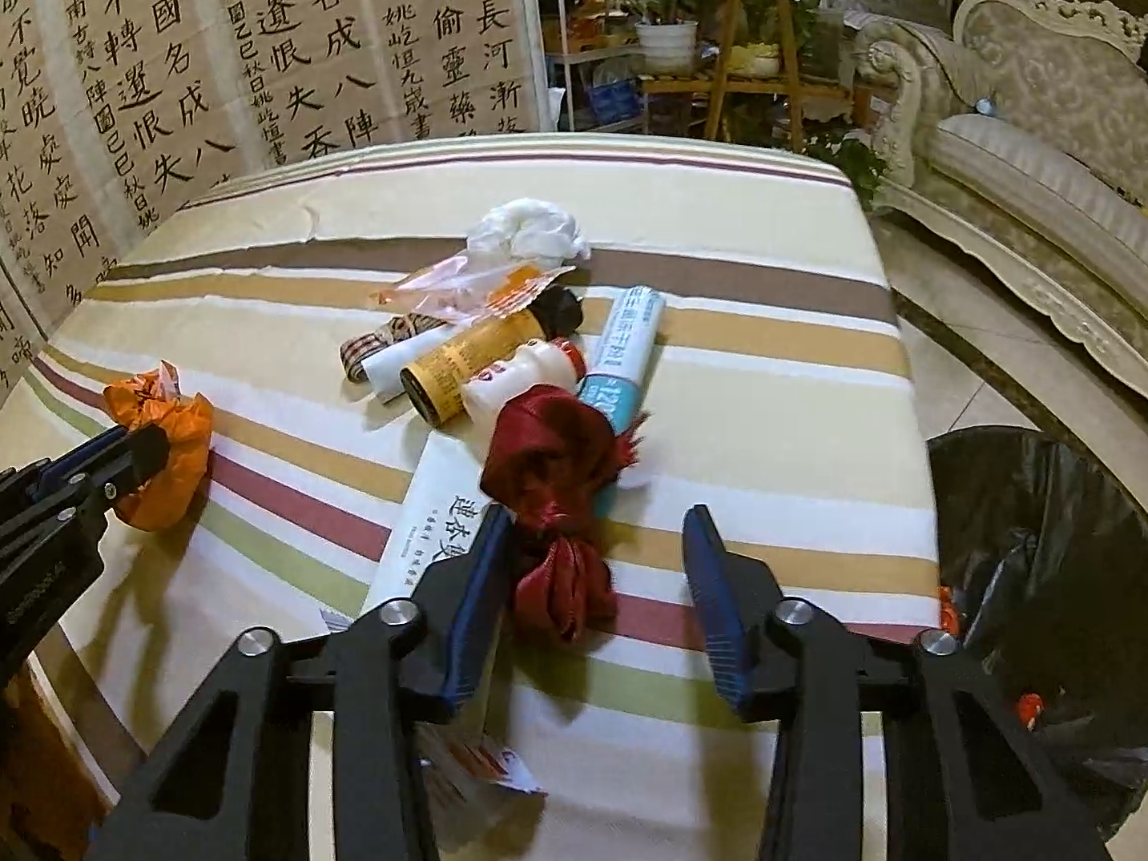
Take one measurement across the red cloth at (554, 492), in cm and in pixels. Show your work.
Actual span ≈ 5.9 cm
Edges: (536, 629), (568, 391)
Apparent span = √((568 − 536)² + (629 − 391)²) = 240 px
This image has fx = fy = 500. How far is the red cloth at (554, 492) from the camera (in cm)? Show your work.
Depth = focal length × actual span / apparent span = 500 × 5.9 / 240 = 12.3 cm
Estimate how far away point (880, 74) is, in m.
1.07
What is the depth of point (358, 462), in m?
0.16
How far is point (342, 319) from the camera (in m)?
0.21
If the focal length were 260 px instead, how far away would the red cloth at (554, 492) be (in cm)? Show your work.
Depth = focal length × actual span / apparent span = 260 × 5.9 / 240 = 6.4 cm
